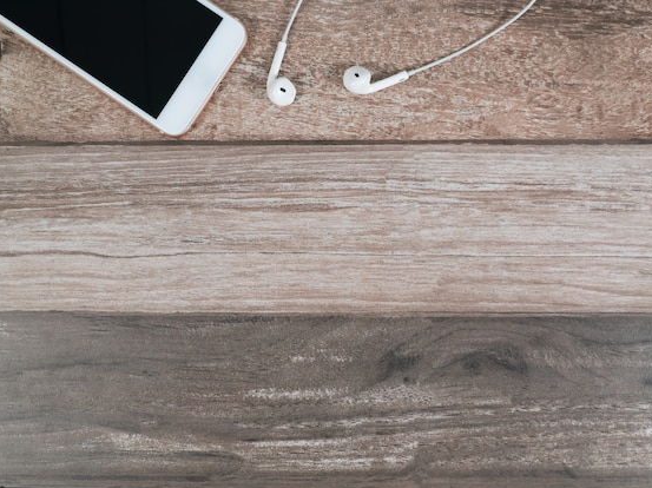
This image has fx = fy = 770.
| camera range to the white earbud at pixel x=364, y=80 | 43 centimetres |
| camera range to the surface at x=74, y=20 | 43 centimetres |
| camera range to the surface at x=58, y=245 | 44 centimetres |
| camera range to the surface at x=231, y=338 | 45 centimetres |
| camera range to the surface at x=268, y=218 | 44 centimetres |
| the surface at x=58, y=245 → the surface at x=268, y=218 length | 12 centimetres |
